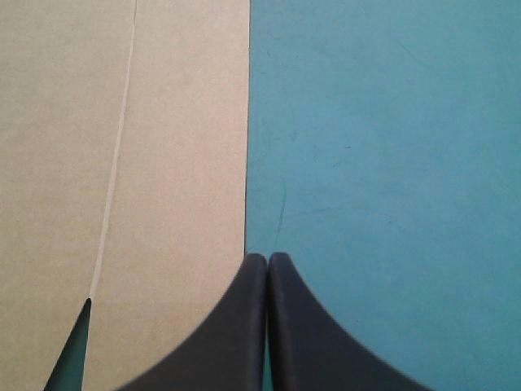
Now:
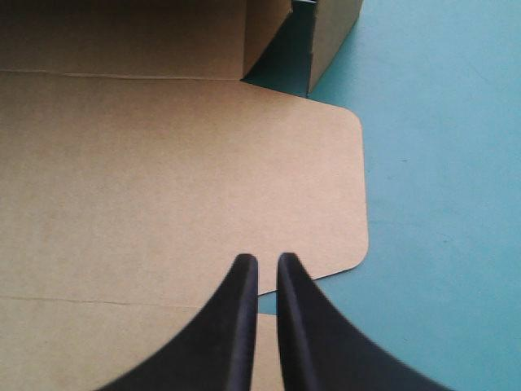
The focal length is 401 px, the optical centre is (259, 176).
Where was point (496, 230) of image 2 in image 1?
[437, 207]
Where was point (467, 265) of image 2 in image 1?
[412, 243]
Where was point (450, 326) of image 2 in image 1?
[399, 303]
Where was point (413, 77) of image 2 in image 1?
[352, 65]
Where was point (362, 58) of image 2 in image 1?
[302, 49]
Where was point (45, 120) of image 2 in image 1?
out of view
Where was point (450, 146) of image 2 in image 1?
[390, 129]
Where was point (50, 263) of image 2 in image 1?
out of view
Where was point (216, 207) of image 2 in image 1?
[164, 207]
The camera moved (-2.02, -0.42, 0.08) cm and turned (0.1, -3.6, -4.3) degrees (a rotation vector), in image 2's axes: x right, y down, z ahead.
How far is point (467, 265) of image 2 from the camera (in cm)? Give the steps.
Match in image 1: (412, 243)
Lens distortion: small
Corrected for the turn = (412, 243) rotated by (-0.1, 3.6, 4.3) degrees = (436, 258)
Shift in x = 436 − 467 = -31 px
Pixels from centre = 436 − 259 = 177 px
Depth = (focal length × move right − pixels from centre × move ahead) ÷ shift = (401 × (-2.02) − 177 × 0.08) ÷ (-31) = (-810.02 − 14.16) ÷ (-31) = -824.18 ÷ (-31) = 26.6 cm
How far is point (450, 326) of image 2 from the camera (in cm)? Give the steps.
Match in image 1: (399, 303)
Lens distortion: small
Corrected for the turn = (399, 303) rotated by (-0.1, 3.6, 4.3) degrees = (418, 318)
Shift in x = 418 − 450 = -32 px
Pixels from centre = 418 − 259 = 159 px
Depth = (focal length × move right − pixels from centre × move ahead) ÷ shift = (401 × (-2.02) − 159 × 0.08) ÷ (-32) = (-810.02 − 12.72) ÷ (-32) = -822.74 ÷ (-32) = 25.7 cm
